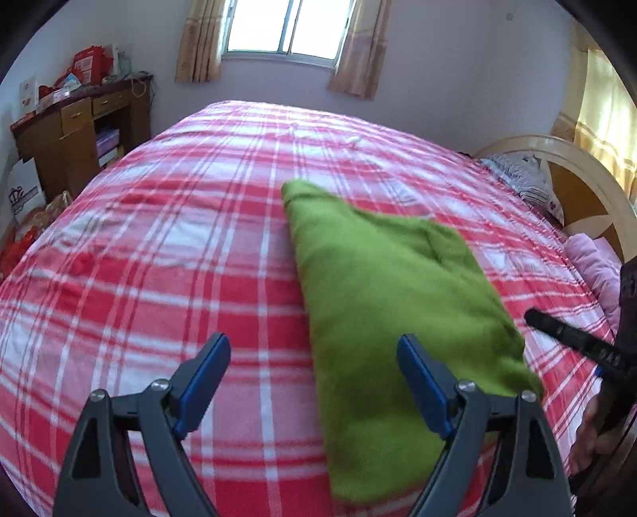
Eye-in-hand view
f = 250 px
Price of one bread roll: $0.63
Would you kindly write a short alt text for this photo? A gripper reaches toward a folded green cloth on a plaid-covered bed in a bedroom.
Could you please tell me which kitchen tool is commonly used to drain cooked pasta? A colander
checking depth order, the green fleece garment near (378, 298) or the red plaid bed near (159, 259) nearer the camera? That's the green fleece garment.
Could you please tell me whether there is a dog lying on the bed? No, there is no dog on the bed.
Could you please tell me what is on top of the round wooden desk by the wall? The desk is rectangular, with a red item and clutter on top.
What is the distance between the camera and the point at (260, 78)? Approximately 147.4 cm.
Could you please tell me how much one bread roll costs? $0.63
Can you tell how far the point at (146, 305) is from the camera? Around 16.1 cm.
